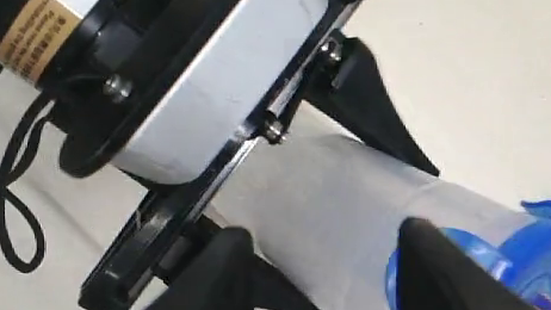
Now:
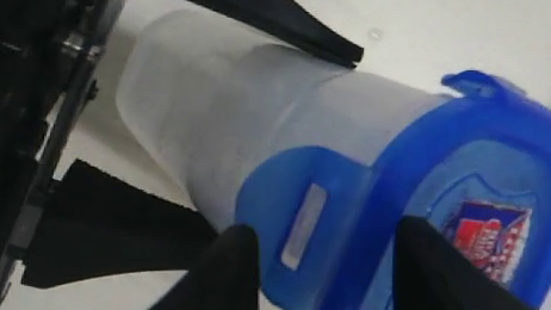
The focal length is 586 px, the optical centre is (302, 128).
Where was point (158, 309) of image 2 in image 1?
on the gripper
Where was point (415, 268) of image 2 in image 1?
on the gripper
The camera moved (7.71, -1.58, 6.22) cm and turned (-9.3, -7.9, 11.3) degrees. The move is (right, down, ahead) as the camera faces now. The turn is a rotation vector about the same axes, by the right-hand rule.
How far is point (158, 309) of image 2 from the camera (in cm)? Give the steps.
In image 1: it moves with the camera, so can't triangulate
Depth ≈ 8.4 cm
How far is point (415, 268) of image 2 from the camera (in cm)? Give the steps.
In image 1: it moves with the camera, so can't triangulate
Depth ≈ 9.8 cm
